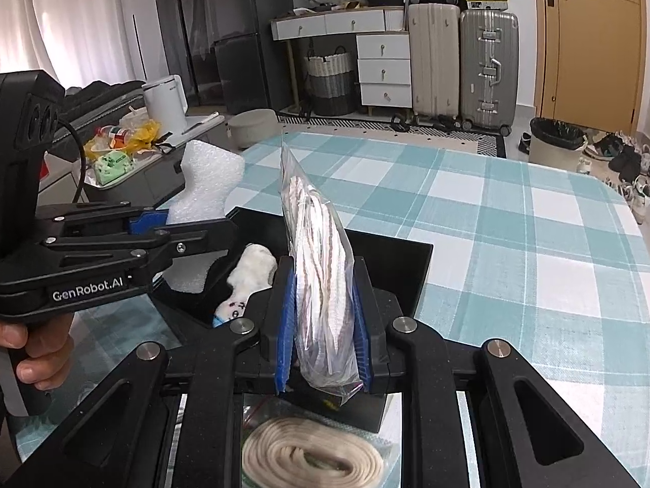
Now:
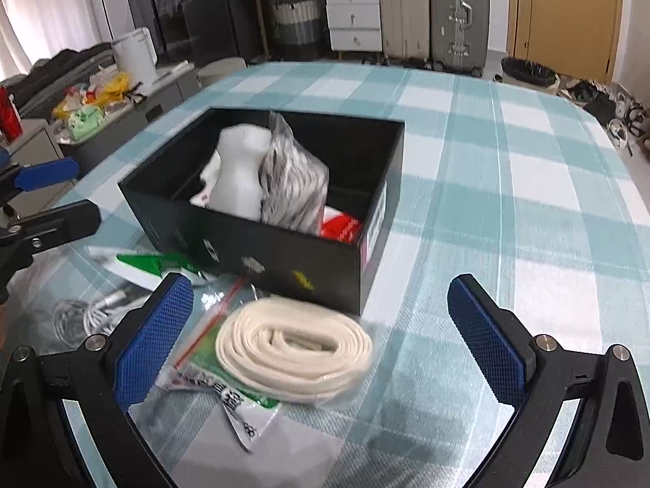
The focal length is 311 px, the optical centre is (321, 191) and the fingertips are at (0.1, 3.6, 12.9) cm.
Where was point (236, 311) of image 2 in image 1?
[262, 425]
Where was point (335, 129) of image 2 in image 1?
[368, 246]
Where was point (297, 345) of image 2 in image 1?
[316, 462]
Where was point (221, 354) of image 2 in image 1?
[246, 464]
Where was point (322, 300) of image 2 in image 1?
[344, 419]
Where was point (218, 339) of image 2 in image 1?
[244, 448]
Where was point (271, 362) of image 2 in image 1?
[290, 478]
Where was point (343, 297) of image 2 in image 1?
[364, 416]
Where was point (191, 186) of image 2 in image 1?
[219, 288]
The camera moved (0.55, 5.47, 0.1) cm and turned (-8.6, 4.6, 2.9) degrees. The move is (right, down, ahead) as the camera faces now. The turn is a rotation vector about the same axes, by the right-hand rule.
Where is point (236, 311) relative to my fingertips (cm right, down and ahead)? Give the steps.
Match in image 1: (262, 425)
Lens distortion: too large to triangulate
Estimated depth ≈ 16.6 cm
Right of the camera ≈ -4.9 cm
Down from the camera ≈ 7.0 cm
From the fingertips = (right, down, depth) - fingertips = (-4.9, 7.0, 16.6) - (0.1, 3.6, 12.9) = (-5.0, 3.4, 3.7) cm
Between the fingers? no
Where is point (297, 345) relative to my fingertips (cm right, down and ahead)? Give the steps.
Match in image 1: (316, 462)
Lens distortion: too large to triangulate
Estimated depth ≈ 15.0 cm
Right of the camera ≈ -1.2 cm
Down from the camera ≈ 8.1 cm
From the fingertips = (right, down, depth) - fingertips = (-1.2, 8.1, 15.0) - (0.1, 3.6, 12.9) = (-1.3, 4.5, 2.1) cm
Between the fingers? no
